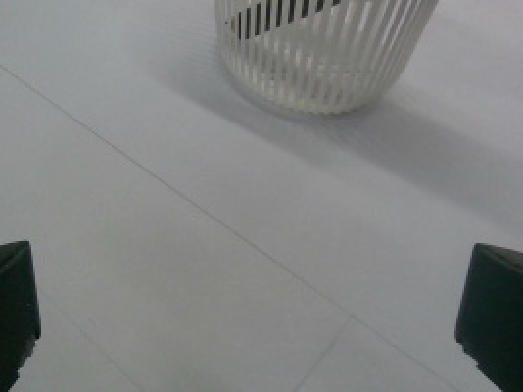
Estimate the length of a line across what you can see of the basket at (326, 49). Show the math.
Physical size: about 11.5 cm
Opposite edges: (222, 56), (410, 56)
Size in pixels = 410 - 222 = 188 px
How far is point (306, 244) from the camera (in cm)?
22.9
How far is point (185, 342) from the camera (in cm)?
20.7
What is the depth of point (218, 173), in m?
0.255
